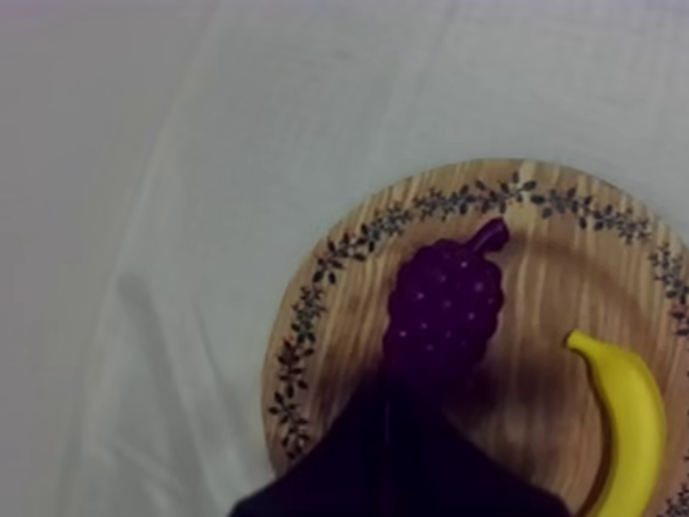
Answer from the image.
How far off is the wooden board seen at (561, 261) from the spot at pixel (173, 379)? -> approximately 326mm
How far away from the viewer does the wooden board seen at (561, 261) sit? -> approximately 332mm
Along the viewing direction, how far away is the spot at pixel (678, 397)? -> approximately 288mm
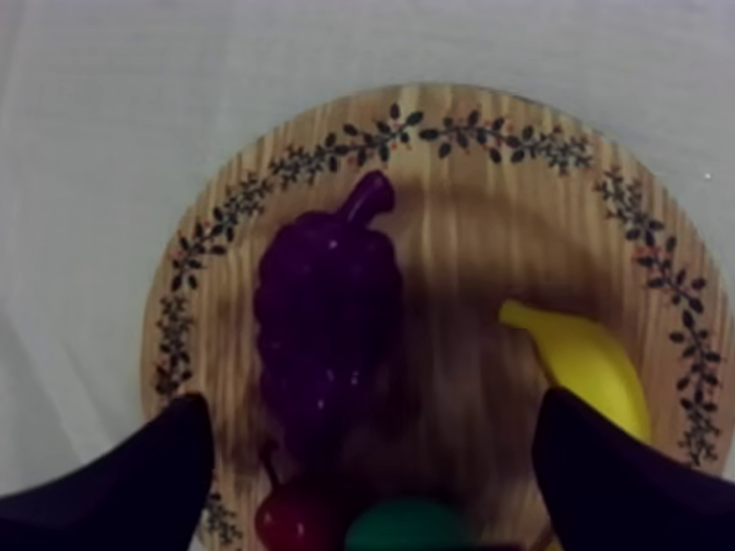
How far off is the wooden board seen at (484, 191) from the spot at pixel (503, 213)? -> approximately 14mm
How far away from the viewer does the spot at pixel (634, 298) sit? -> approximately 254mm
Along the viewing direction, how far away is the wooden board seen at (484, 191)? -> approximately 272mm
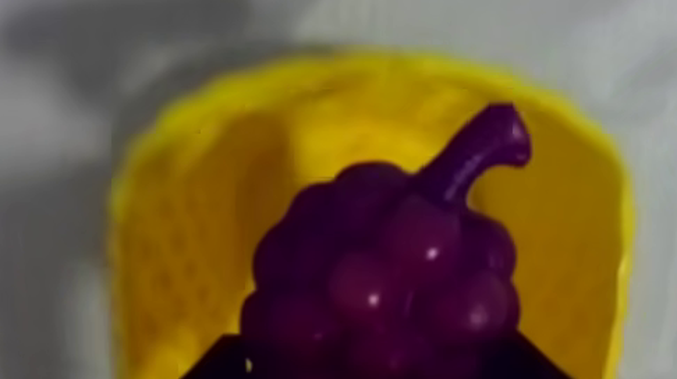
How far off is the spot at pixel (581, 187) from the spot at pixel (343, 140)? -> approximately 121mm
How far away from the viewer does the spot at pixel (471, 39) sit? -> approximately 281mm
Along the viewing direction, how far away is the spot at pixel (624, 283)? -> approximately 178mm
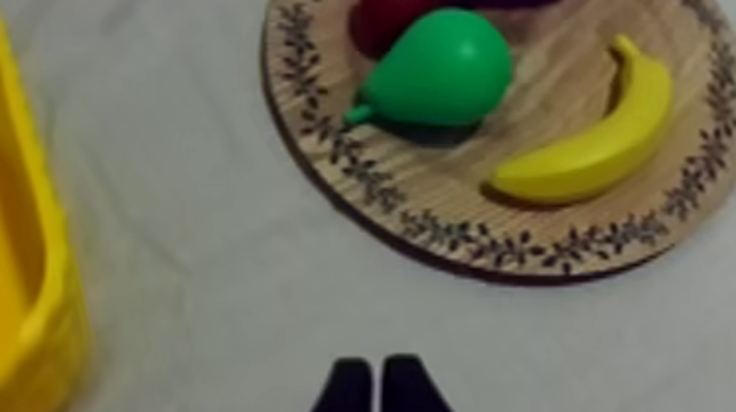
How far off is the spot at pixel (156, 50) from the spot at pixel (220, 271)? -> approximately 166mm
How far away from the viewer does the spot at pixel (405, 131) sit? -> approximately 447mm
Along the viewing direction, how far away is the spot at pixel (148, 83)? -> approximately 470mm
